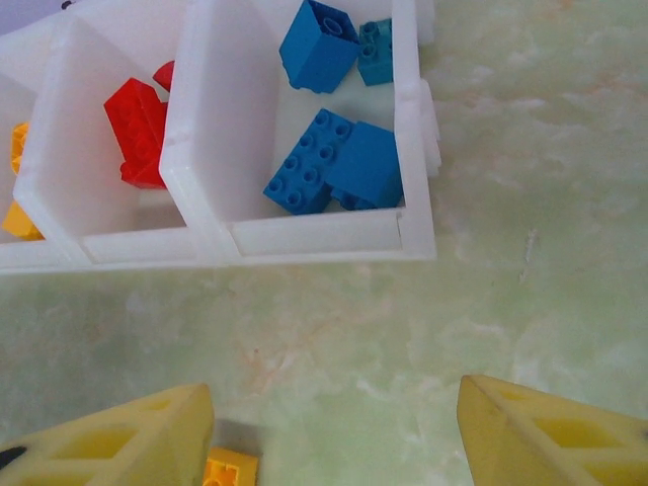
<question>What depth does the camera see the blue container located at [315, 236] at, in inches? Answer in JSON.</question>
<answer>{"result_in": 7.9}</answer>
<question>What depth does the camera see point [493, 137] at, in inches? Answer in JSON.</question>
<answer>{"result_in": 8.6}</answer>
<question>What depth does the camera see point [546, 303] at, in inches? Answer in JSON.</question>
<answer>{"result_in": 7.5}</answer>
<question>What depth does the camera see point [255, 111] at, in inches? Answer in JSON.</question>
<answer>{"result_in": 9.9}</answer>
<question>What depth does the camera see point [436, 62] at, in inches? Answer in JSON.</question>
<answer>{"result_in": 9.6}</answer>
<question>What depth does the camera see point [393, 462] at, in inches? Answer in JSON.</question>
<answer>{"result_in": 7.8}</answer>
